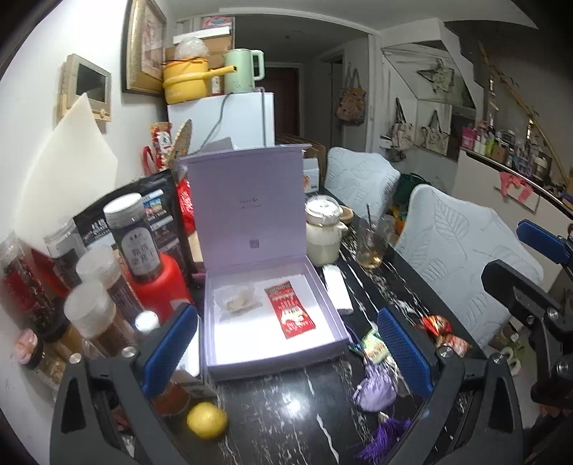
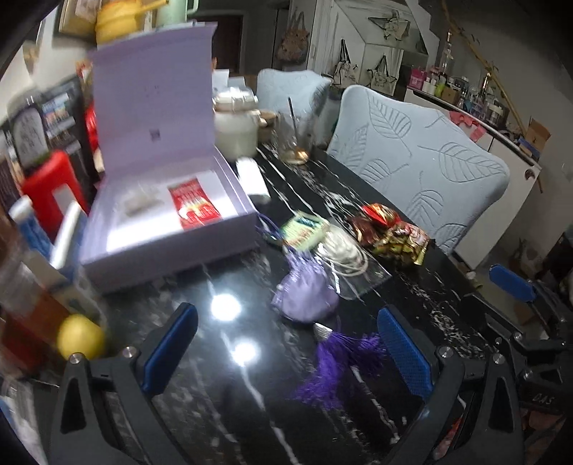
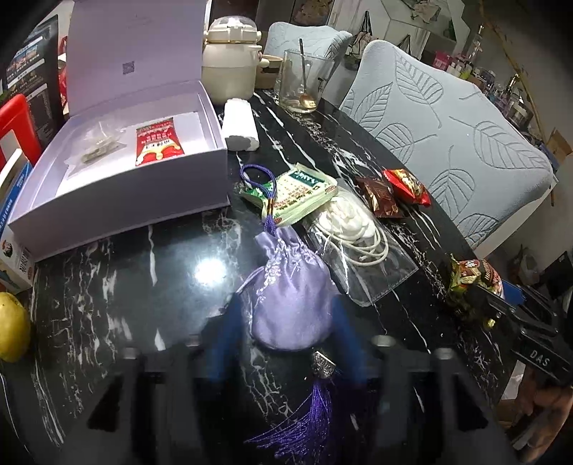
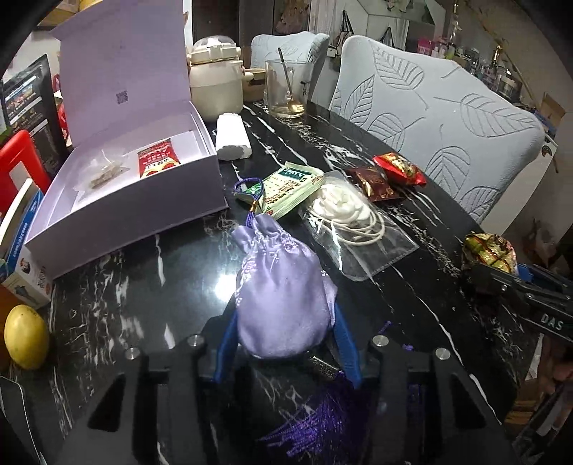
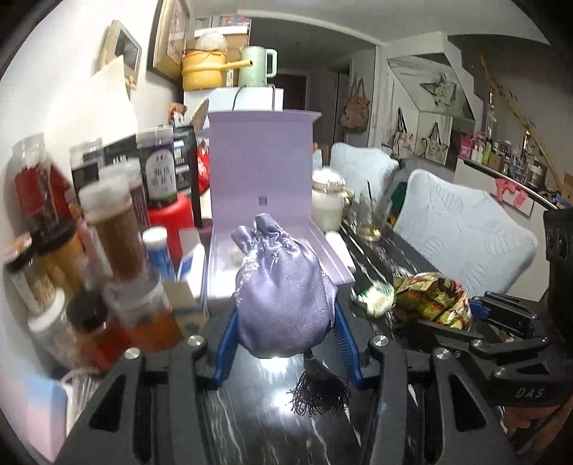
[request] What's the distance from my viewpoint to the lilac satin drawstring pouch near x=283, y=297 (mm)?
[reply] 95 mm or so.
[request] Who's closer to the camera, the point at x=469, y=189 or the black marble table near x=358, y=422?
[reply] The black marble table near x=358, y=422, by the look of it.
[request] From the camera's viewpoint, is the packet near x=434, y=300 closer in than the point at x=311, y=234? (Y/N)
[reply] Y
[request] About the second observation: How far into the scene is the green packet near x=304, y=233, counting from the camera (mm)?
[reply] Approximately 276 mm.
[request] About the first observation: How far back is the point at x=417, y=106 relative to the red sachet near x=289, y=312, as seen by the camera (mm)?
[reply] About 1261 mm further away.
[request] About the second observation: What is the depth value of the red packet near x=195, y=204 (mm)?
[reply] Its depth is about 309 mm.
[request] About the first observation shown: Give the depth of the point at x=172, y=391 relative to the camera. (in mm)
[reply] Maybe 212 mm.
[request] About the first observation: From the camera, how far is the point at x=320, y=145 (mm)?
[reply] About 1236 mm from the camera.
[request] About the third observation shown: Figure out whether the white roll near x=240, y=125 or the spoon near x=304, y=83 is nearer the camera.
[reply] It looks like the white roll is nearer.
